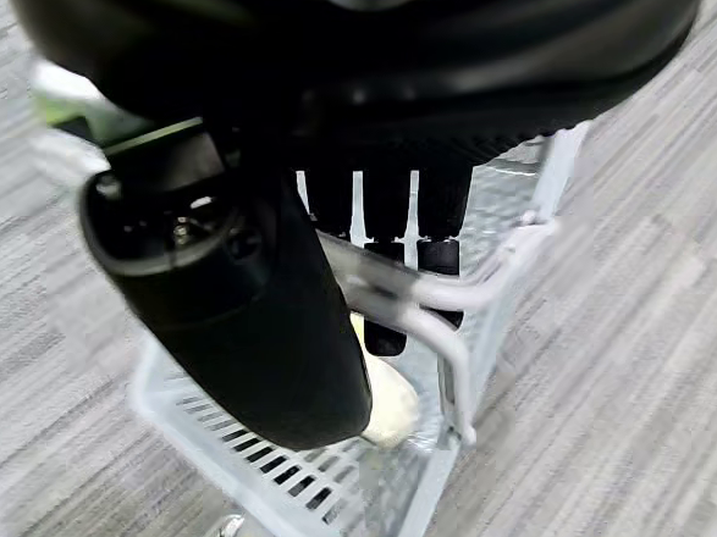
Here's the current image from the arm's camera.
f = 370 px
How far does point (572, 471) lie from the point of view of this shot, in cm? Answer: 54.0 cm.
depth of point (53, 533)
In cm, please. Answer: Estimated at 48.3 cm.
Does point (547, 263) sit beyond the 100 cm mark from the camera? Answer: No
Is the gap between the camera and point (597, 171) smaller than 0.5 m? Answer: No
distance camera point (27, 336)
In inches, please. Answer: Its depth is about 23.3 in.
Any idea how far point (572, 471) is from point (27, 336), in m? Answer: Somewhere around 0.885 m.
